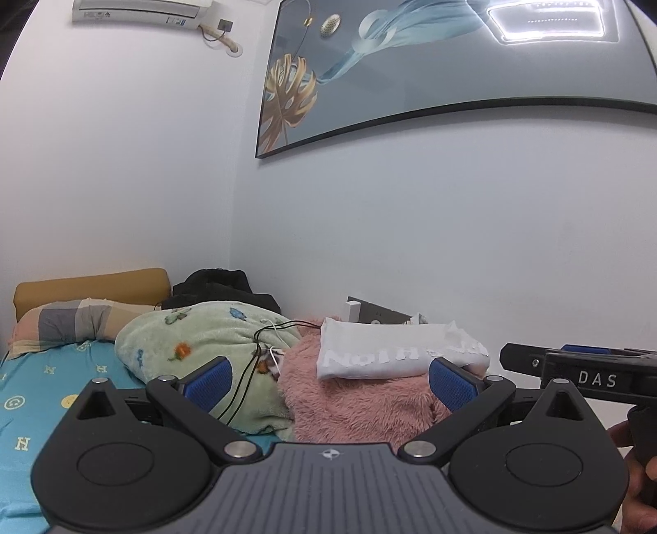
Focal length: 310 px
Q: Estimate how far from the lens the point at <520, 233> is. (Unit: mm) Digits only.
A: 535
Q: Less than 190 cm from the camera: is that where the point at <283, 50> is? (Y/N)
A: Y.
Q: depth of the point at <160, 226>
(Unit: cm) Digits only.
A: 141.7
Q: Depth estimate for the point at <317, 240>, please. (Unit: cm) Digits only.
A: 105.2
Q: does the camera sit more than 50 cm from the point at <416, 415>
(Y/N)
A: N.
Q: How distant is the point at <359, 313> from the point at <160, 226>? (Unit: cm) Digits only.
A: 119.5
